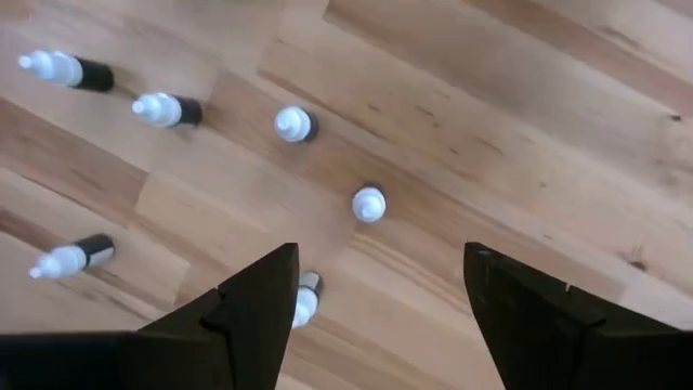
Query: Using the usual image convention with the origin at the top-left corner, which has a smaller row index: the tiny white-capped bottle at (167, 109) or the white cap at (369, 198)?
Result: the tiny white-capped bottle
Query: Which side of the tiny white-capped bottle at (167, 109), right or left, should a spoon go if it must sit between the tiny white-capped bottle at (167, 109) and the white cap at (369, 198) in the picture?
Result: right
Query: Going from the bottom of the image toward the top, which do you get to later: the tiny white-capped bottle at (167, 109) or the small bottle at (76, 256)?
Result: the tiny white-capped bottle
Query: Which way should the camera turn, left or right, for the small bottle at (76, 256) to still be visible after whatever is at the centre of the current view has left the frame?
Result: left
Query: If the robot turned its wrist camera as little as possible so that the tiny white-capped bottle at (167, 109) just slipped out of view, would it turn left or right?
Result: right
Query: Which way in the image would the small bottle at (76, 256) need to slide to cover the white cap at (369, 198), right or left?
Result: right
